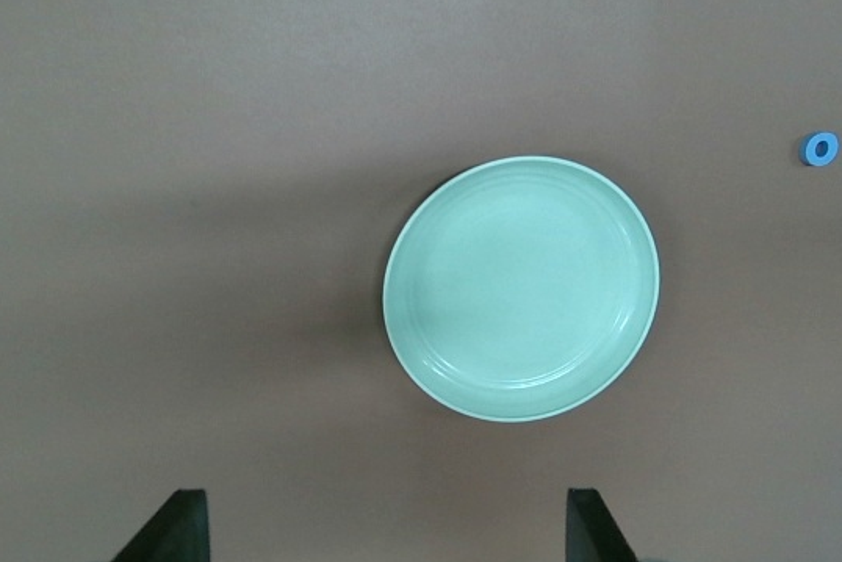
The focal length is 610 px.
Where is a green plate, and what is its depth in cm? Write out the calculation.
Location: (521, 277)
Endpoints: (384, 288), (658, 288)
Size in the image = 658 - 384 = 274 px
Physical size ≈ 19.6 cm
Distance = focal length * physical size / size in the image = 610 * 19.6 / 274 = 43.6 cm
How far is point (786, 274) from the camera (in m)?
0.469
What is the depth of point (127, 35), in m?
0.375
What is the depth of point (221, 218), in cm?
41.3
